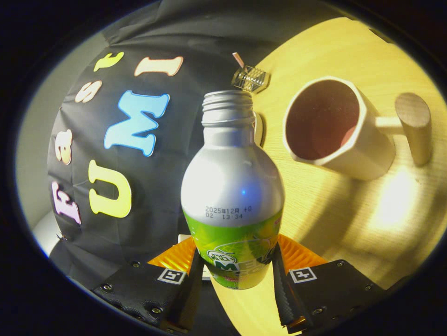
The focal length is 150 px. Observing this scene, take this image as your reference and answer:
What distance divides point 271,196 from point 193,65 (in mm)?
866

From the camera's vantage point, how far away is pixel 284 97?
318mm

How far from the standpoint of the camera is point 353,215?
0.13 metres

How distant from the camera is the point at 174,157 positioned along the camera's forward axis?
65.4 centimetres

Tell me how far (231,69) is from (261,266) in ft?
2.99

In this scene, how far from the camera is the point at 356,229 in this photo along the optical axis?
0.390ft

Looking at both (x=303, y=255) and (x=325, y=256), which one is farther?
(x=325, y=256)

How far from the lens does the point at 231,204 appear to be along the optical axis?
0.232 feet

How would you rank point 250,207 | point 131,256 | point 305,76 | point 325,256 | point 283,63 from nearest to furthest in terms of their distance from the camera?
point 250,207, point 325,256, point 305,76, point 283,63, point 131,256

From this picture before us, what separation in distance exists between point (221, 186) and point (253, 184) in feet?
0.05

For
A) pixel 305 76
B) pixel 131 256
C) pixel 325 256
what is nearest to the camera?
pixel 325 256

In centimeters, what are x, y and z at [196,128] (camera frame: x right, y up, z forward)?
(-12.4, 20.4, 66.6)

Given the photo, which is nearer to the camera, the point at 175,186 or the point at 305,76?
the point at 305,76

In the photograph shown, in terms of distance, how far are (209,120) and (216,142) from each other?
15 mm

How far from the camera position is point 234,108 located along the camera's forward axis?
0.07 meters

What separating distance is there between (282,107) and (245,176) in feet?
1.08

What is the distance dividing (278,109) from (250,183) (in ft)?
1.12

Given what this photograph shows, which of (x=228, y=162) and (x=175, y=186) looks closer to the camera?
(x=228, y=162)

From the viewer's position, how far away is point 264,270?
106 millimetres

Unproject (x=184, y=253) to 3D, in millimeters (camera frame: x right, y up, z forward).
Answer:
(-33, -77, 101)

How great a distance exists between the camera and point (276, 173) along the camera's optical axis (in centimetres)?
8.3

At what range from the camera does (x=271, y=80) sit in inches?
15.67

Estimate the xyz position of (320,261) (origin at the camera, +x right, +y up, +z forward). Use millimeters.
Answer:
(65, -74, 69)
